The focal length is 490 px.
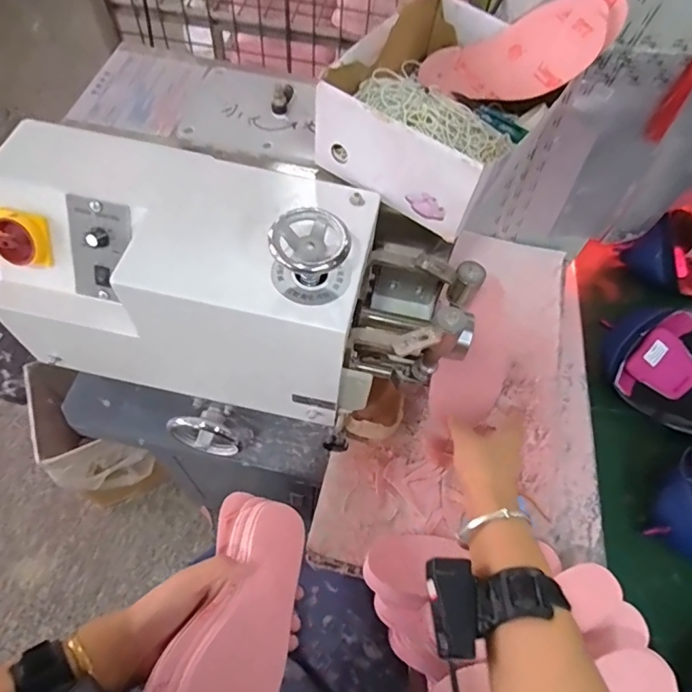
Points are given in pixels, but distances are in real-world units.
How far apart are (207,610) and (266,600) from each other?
0.051 meters

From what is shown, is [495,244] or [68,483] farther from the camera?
[68,483]

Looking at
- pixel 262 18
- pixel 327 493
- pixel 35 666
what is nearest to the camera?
pixel 35 666

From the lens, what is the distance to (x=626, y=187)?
0.720 meters

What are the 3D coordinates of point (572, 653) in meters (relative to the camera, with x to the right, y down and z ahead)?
(0.154, 0.210, 0.315)

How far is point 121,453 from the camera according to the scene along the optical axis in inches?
39.20

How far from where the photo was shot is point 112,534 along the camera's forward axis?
117.6 centimetres

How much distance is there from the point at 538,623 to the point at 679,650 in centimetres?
41.4

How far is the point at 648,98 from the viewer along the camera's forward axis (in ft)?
2.036

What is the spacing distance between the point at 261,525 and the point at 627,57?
66.0 cm

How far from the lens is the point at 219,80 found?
1.934ft

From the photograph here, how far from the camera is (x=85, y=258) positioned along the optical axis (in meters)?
0.485

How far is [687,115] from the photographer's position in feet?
2.076

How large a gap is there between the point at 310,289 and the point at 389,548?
330 millimetres

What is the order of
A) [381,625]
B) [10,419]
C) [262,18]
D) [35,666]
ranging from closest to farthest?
1. [35,666]
2. [381,625]
3. [262,18]
4. [10,419]

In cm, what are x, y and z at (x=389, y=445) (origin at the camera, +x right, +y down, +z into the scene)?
(5.8, 13.7, 64.9)

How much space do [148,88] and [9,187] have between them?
0.671ft

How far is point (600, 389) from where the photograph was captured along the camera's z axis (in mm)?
748

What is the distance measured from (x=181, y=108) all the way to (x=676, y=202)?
0.713 metres

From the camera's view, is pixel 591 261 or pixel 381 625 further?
pixel 591 261

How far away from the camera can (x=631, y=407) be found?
2.433 feet

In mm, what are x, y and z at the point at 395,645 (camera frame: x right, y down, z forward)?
(53, 328, 506)
